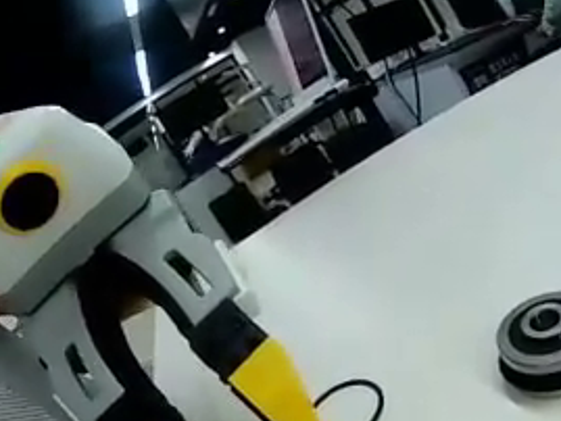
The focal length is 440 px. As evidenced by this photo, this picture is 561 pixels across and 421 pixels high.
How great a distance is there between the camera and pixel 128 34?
3.82 meters

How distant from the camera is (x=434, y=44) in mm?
2460

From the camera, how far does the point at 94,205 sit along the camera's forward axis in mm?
158

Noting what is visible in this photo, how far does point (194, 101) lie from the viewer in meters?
3.59

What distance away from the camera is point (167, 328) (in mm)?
462

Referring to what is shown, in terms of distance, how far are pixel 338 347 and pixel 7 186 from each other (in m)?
0.19

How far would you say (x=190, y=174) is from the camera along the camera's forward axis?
3878mm

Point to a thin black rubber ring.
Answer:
(380, 401)

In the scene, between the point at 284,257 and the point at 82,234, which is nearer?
the point at 82,234

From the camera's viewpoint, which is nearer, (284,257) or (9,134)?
(9,134)

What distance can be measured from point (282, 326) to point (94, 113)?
4.88 m

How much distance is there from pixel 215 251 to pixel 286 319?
6.49 inches

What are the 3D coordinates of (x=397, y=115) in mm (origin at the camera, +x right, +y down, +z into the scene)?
(584, -503, 2188)

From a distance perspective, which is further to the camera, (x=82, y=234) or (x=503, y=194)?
(x=503, y=194)

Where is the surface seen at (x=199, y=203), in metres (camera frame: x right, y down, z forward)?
(-0.699, -0.076, 3.785)

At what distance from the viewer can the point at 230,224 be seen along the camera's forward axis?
12.199 feet

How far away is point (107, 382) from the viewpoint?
140 mm

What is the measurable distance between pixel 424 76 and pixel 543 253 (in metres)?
1.98
